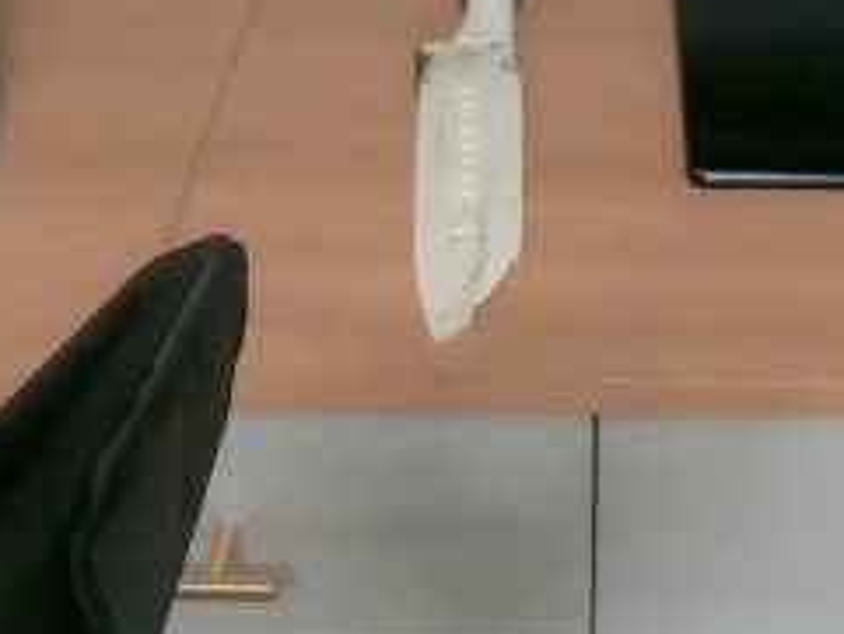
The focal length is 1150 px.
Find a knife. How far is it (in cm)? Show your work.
Pixel: (471, 120)
Endpoints: (418, 117), (523, 117)
Size in pixels = 523 − 418 = 105 px
Actual size ≈ 4.2 cm
Depth = focal length × actual size ÷ size in pixels = 1150 × 4.2 ÷ 105 = 46.0 cm
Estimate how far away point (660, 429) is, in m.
0.42
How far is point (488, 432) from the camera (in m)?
0.42
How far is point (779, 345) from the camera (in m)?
0.41
